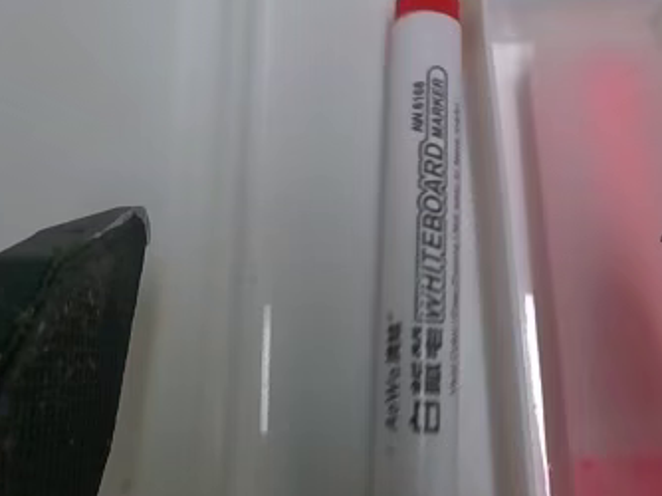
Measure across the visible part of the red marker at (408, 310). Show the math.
True span ≈ 1.3 cm
Edge pixels: (379, 310), (456, 311)
Apparent span = √((456 − 379)² + (311 − 310)²) = 77 px
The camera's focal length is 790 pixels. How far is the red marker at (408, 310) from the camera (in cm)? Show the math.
Distance from the camera = focal length × true span ÷ apparent span = 790 × 1.3 ÷ 77 = 13.3 cm
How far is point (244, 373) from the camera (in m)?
0.144
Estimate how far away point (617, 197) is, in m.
0.142
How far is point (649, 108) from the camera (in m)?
0.150
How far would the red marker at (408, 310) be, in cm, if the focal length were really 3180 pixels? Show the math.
Distance from the camera = focal length × true span ÷ apparent span = 3180 × 1.3 ÷ 77 = 53.7 cm
